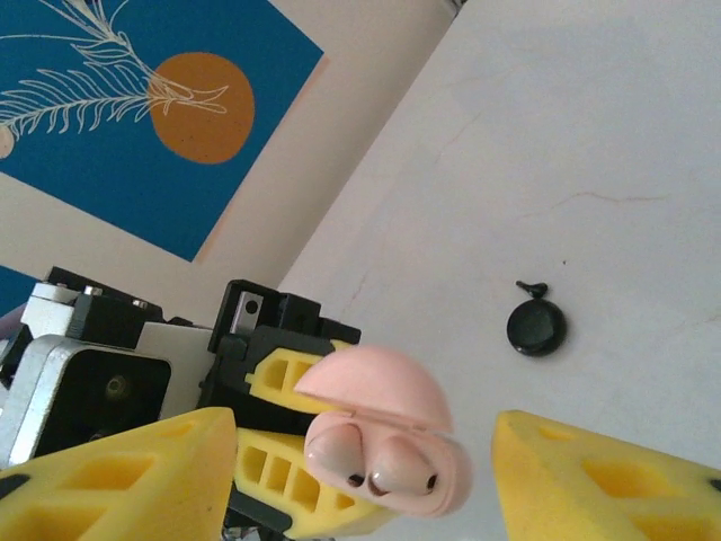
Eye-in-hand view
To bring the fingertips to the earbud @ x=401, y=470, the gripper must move 0.01 meters right, 0.02 meters down and 0.01 meters forward.
